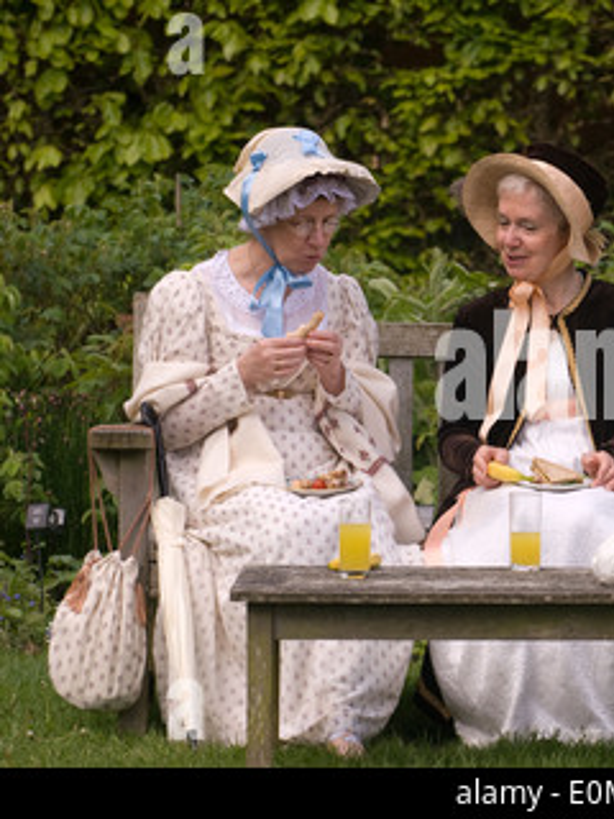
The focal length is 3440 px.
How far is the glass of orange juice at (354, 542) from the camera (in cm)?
751.7
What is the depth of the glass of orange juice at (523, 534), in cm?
770.6
